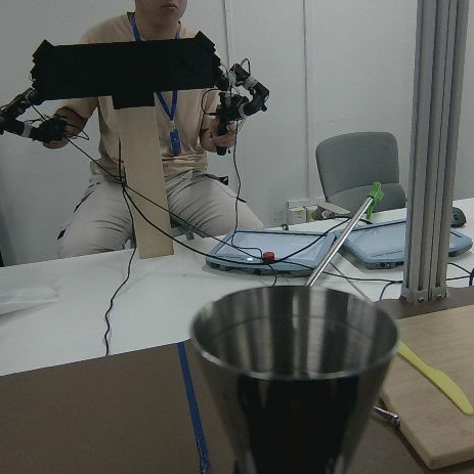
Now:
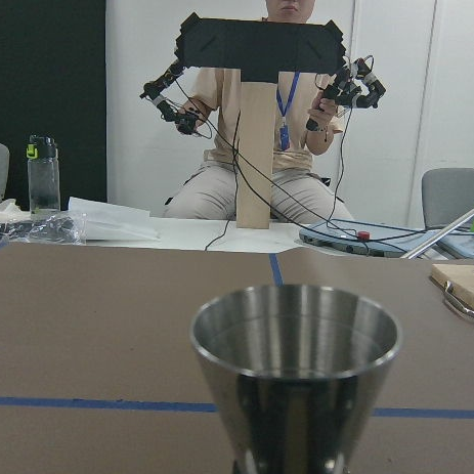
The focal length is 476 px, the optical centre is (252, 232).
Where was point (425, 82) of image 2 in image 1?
[305, 44]
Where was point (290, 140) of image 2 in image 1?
[181, 144]
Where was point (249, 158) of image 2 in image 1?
[139, 189]
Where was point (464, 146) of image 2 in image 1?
[350, 103]
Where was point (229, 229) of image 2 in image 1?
[133, 265]
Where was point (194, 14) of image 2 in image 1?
[45, 42]
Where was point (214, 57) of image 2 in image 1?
[77, 87]
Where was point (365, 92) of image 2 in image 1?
[249, 98]
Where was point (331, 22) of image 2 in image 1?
[199, 33]
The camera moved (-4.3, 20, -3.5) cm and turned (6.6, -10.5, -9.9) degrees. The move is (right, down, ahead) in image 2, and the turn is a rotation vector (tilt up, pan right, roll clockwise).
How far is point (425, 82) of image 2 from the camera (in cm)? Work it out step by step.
Same point in image 1: (305, 44)
Lens distortion: small
Without the rotation = (305, 44) rotated by (-6.6, 10.5, 9.9) degrees = (420, 117)
Shift in y = 117 - 82 = 35 px
Pixels from centre = 117 - 232 = -115 px
Depth = (focal length × move down - pixels from centre × move ahead) / shift = (476 × 20 - (-115) × (-3.5)) / 35 = (9520 - 402.5) / 35 = 9117.5 / 35 = 260.5 cm
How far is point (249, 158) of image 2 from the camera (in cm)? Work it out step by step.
Same point in image 1: (139, 189)
Lens distortion: small
Without the rotation = (139, 189) rotated by (-6.6, 10.5, 9.9) degrees = (232, 233)
Shift in y = 233 - 158 = 75 px
Pixels from centre = 233 - 232 = 1 px
Depth = (focal length × move down - pixels from centre × move ahead) / shift = (476 × 20 - 1 × (-3.5)) / 75 = (9520 - (-3.5)) / 75 = 9523.5 / 75 = 127.0 cm
